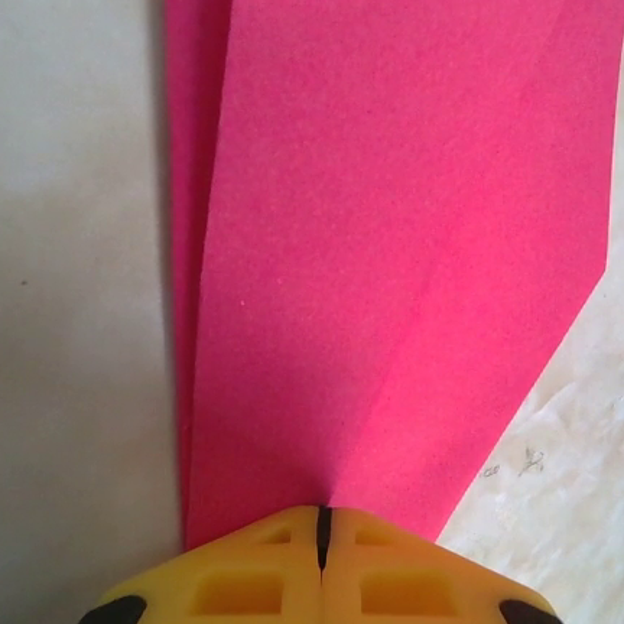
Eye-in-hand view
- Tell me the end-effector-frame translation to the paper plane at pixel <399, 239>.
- Right 0.4 inches, up 1.9 inches, forward 0.5 inches.
